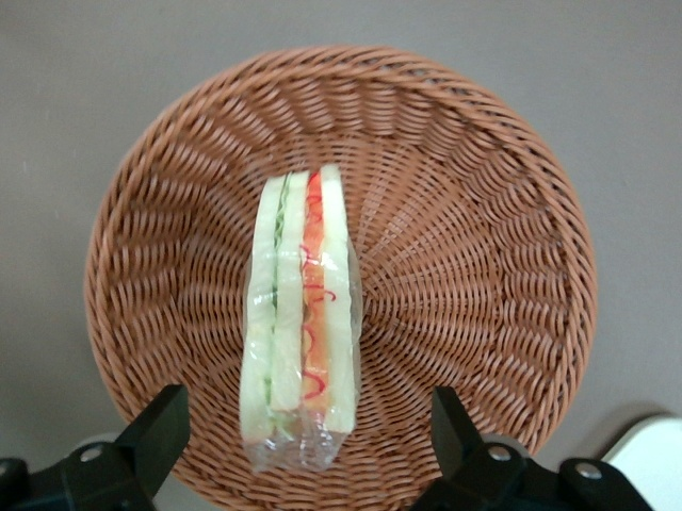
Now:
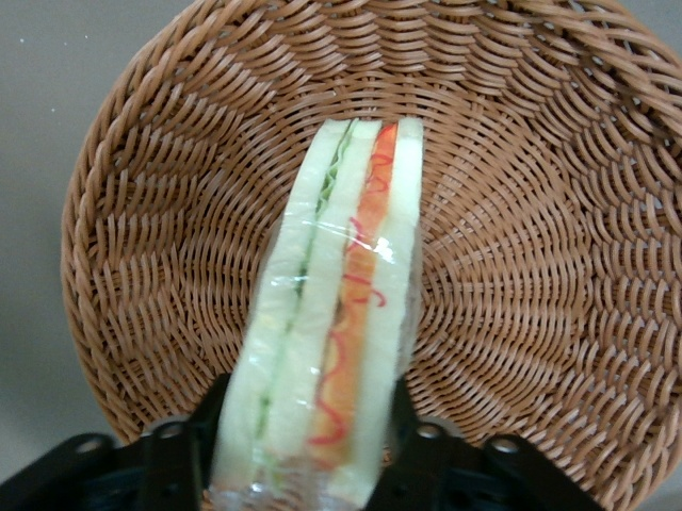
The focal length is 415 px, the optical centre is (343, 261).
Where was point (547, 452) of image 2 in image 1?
[497, 395]
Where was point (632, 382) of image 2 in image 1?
[540, 322]
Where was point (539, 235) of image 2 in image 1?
[447, 229]
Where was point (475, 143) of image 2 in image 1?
[384, 170]
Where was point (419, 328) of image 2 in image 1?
[377, 320]
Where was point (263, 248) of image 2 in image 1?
[242, 284]
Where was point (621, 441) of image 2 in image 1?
[542, 369]
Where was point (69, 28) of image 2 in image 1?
[61, 149]
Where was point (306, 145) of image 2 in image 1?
[257, 199]
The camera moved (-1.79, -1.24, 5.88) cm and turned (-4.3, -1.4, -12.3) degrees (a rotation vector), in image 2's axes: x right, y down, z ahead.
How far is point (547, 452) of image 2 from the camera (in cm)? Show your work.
Same point in image 1: (497, 395)
Lens distortion: small
Corrected for the turn = (497, 395) rotated by (4.3, 1.4, 12.3) degrees = (476, 393)
Parallax in x = 476 - 547 = -71 px
Pixels from centre = 476 - 343 = 133 px
Depth = (focal length * move right - pixels from centre * move ahead) / parallax = (415 * (-1.79) - 133 * 5.88) / (-71) = (-742.85 - 782.04) / (-71) = -1524.89 / (-71) = 21.5 cm
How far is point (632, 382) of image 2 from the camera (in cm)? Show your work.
Same point in image 1: (540, 322)
Lens distortion: small
Corrected for the turn = (540, 322) rotated by (4.3, 1.4, 12.3) degrees = (536, 333)
Parallax in x = 536 - 632 = -96 px
Pixels from centre = 536 - 343 = 193 px
Depth = (focal length * move right - pixels from centre * move ahead) / parallax = (415 * (-1.79) - 193 * 5.88) / (-96) = (-742.85 - 1134.84) / (-96) = -1877.69 / (-96) = 19.6 cm
